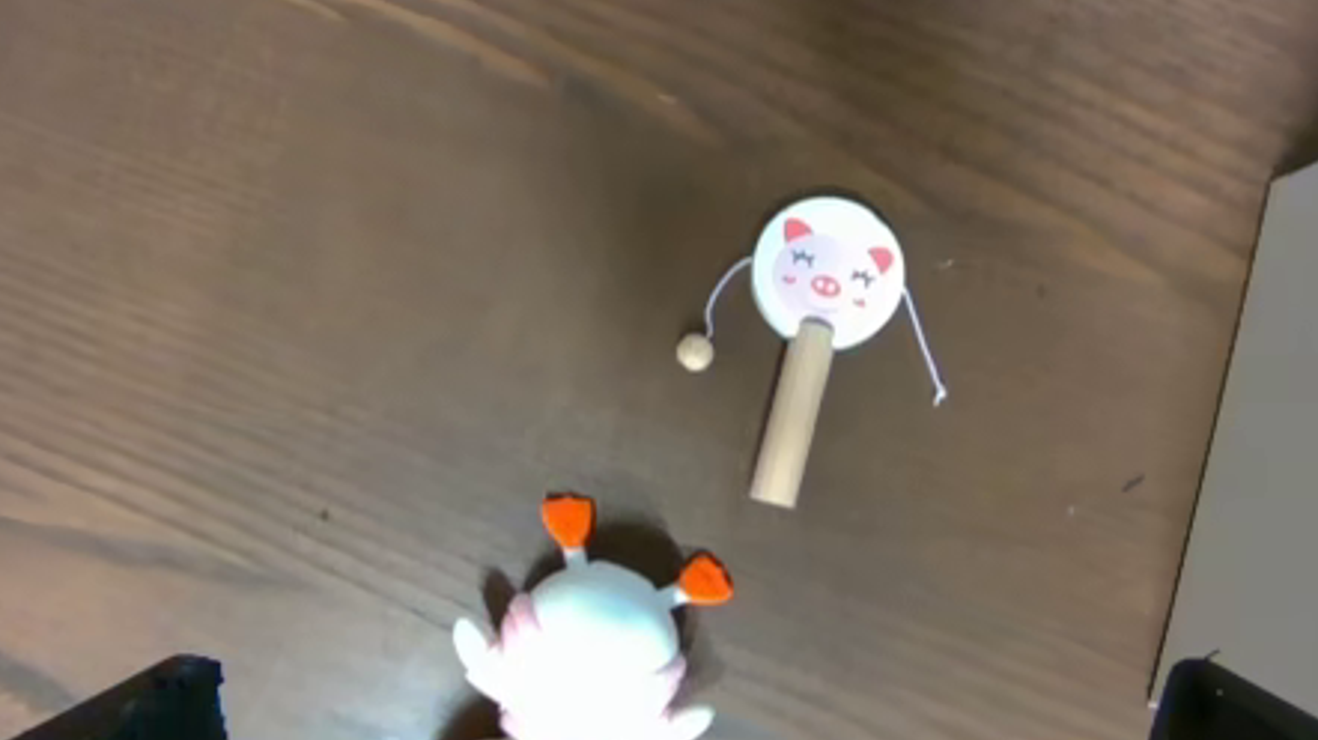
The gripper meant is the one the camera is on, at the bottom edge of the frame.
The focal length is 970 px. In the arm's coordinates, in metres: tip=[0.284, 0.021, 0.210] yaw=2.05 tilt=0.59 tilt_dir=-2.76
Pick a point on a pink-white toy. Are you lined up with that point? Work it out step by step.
Pink-white toy: at (579, 666)
Where the gripper would land: (628, 566)
Gap right in the image ~ -0.013 m
Gap up in the image ~ -0.026 m
Image right, in the arm's axes = (cos(yaw), sin(yaw)) = (cos(2.05), sin(2.05)) = (-0.461, 0.887)
Image up, in the arm's axes = (-sin(yaw), cos(yaw)) = (-0.887, -0.461)
Move = gap right * image right + gap up * image up = -0.013 * (-0.461, 0.887) + (-0.026) * (-0.887, -0.461) = (0.029, 0.000) m
New position = tip + move = (0.284, 0.021) + (0.029, 0.000) = (0.313, 0.021) m
Distance to move = sqrt(0.029**2 + 0.000**2) = 0.029 m
Lined up (within 0.02 m)? 0.029 >= 0.02, so no
